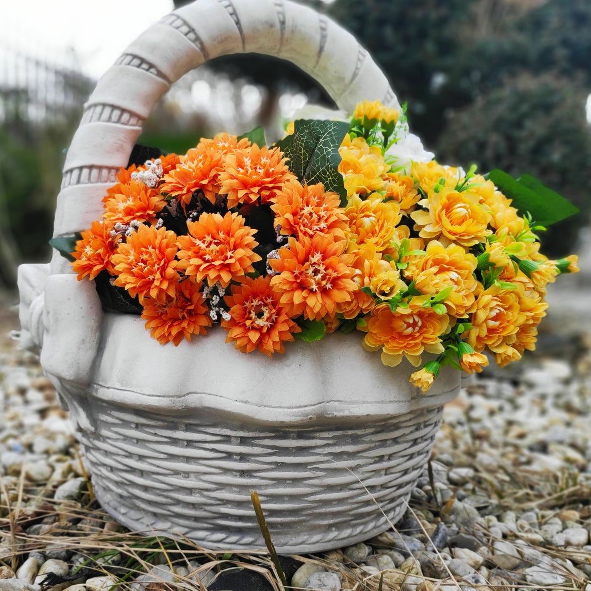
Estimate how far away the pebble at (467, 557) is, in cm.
45.8
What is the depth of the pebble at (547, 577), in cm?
43.8
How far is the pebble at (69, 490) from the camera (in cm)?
53.4
